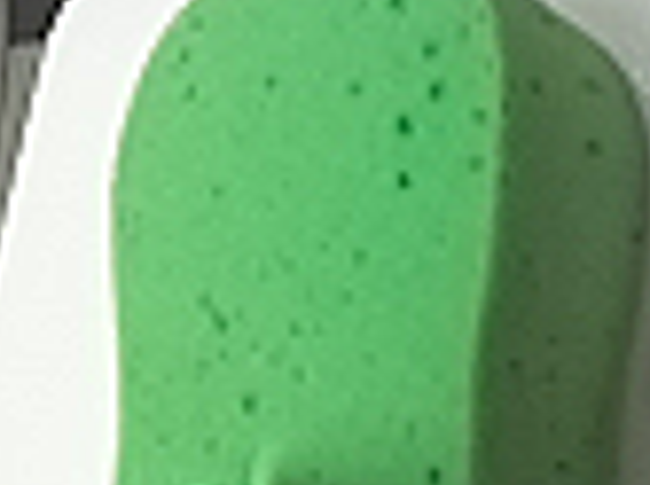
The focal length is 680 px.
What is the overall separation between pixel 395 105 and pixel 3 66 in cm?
44.2

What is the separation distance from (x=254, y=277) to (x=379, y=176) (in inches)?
1.38

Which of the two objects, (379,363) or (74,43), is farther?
(74,43)

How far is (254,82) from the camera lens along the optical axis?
0.143m

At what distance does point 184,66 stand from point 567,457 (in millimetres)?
118

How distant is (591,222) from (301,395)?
0.062 meters

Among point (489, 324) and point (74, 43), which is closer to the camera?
point (489, 324)

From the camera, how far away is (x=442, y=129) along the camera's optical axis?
112 mm

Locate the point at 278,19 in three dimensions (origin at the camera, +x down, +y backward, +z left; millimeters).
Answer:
(-47, -141, 10)

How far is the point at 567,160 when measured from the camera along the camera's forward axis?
0.121 m

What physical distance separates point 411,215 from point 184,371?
0.217 feet

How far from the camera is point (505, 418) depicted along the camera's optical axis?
0.112 meters

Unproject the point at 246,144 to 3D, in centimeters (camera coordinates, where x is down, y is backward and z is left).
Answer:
(-2.1, -14.3, 1.7)

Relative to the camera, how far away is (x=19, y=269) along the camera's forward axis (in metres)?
0.356

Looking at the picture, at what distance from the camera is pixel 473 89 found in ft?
0.359

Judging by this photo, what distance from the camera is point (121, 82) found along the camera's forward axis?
30.9 centimetres

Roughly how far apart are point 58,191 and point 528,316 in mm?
280

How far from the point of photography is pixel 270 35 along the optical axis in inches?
5.59

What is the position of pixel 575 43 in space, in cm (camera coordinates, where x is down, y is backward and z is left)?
(-3.9, -13.3, -4.9)

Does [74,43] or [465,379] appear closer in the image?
[465,379]

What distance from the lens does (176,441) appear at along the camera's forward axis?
149mm
